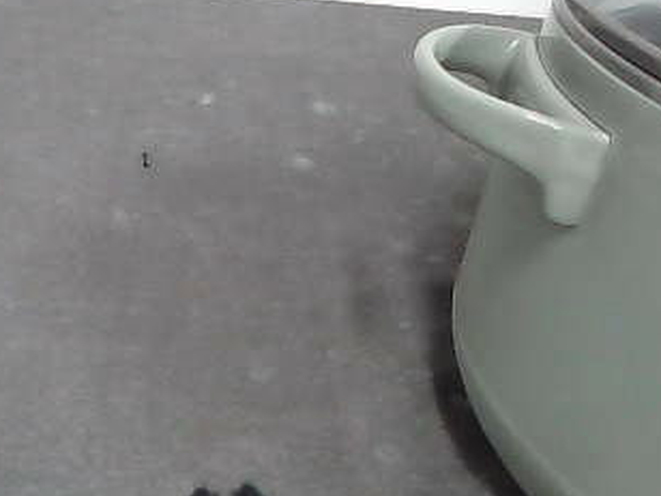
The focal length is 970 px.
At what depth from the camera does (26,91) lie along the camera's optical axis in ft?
1.716

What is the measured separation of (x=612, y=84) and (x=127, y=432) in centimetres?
17.5

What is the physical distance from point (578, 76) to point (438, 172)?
0.837 feet

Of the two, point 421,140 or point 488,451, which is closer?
point 488,451

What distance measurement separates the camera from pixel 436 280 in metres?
0.413

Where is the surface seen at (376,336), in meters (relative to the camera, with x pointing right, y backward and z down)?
(0.017, -0.372, 0.033)

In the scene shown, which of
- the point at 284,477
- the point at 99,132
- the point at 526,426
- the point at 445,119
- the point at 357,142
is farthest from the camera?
the point at 357,142

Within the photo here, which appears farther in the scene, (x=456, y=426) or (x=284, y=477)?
(x=456, y=426)

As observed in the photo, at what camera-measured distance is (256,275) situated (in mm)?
396

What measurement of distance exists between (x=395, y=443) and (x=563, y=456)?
0.236 feet

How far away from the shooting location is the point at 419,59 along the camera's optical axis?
0.861ft

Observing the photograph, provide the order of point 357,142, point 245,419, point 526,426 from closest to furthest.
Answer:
point 526,426
point 245,419
point 357,142

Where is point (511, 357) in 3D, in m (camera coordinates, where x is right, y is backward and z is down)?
(0.050, -0.275, 0.030)

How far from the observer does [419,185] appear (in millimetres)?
490

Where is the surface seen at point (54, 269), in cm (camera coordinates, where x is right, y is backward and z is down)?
(-10.9, -37.8, 0.8)

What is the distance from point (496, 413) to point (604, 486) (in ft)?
0.134

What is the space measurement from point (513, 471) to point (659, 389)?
2.56 inches

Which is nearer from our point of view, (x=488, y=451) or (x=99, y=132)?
(x=488, y=451)

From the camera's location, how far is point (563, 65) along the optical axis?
10.22 inches

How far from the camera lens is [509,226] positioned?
278 mm

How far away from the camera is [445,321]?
0.388 meters

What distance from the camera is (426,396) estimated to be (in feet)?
1.134

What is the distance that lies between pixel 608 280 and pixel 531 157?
0.113 ft
